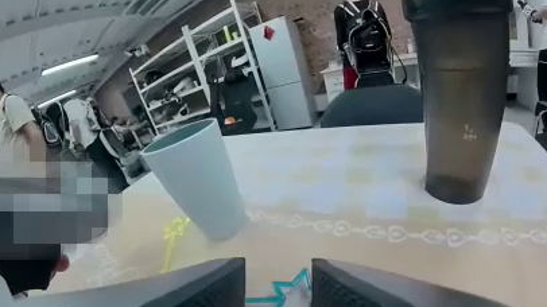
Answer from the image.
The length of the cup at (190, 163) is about 13.7 centimeters.
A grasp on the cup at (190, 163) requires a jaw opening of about 6.4 centimeters.
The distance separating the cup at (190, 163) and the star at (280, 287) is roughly 13.0 centimeters.
